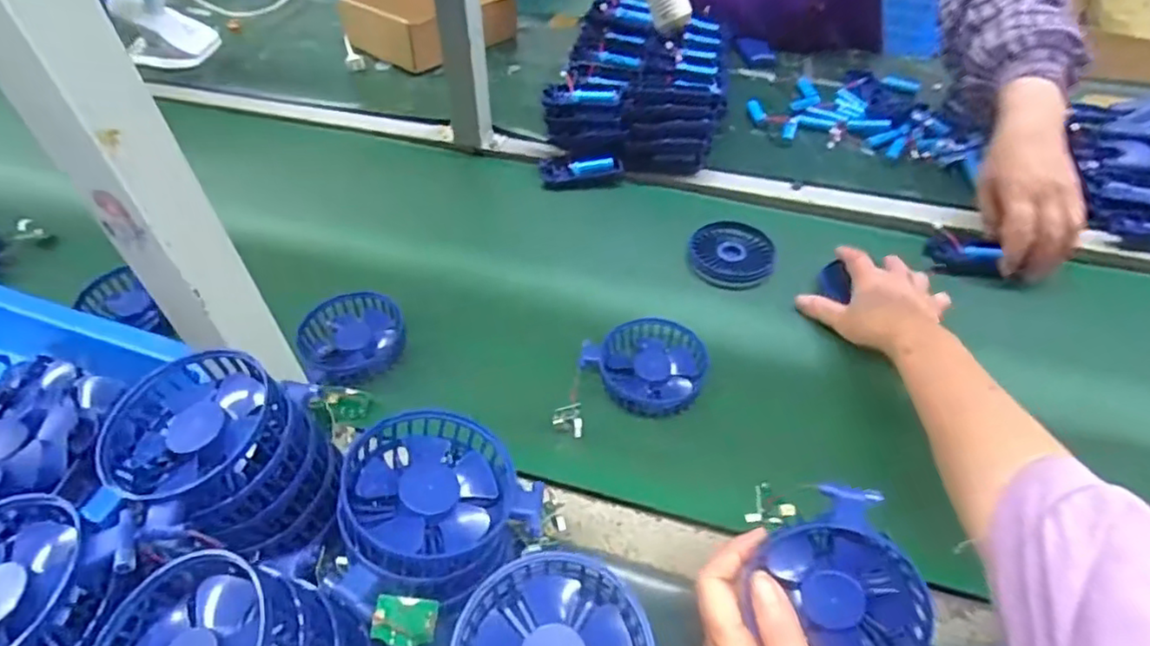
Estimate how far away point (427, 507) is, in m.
0.324
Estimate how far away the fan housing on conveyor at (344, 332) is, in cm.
54.3
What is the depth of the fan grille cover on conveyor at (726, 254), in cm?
64.8
